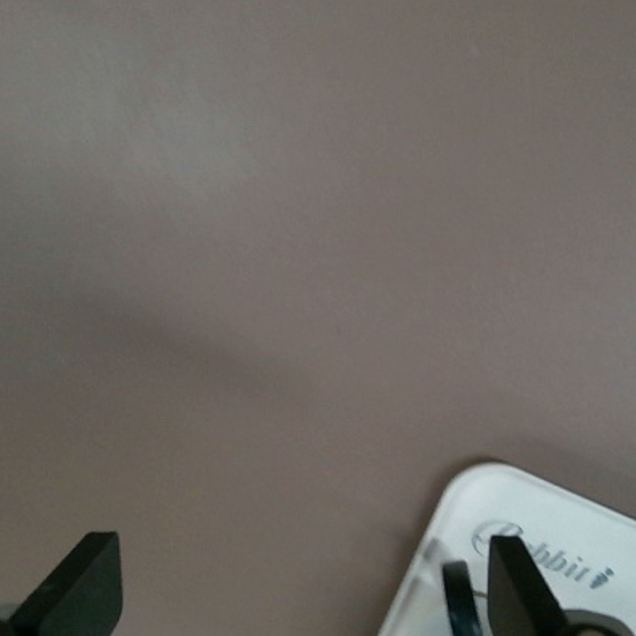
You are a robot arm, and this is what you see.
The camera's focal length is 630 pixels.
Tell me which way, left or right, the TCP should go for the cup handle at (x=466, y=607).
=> Right
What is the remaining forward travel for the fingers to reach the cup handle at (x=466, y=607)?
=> 0.155m
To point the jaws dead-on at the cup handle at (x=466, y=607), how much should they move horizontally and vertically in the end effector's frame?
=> Right by 0.075m / down by 0.097m
